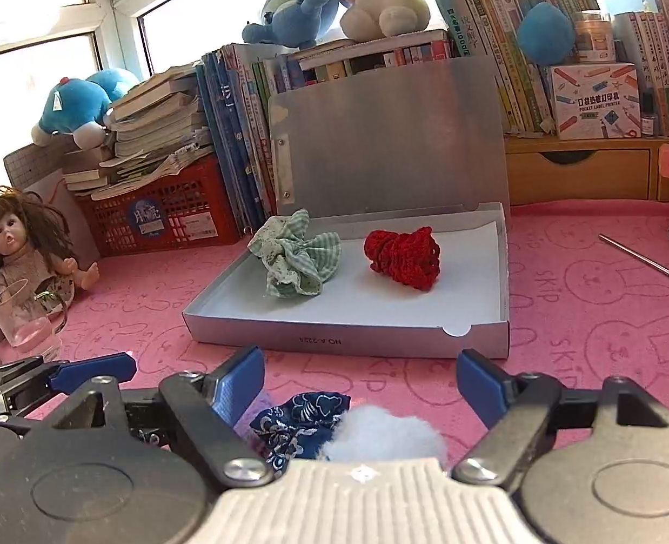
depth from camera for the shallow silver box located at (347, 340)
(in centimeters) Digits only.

30.6

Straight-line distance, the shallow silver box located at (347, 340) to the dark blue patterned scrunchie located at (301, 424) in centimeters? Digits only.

10.0

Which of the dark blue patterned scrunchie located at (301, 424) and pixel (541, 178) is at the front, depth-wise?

dark blue patterned scrunchie located at (301, 424)

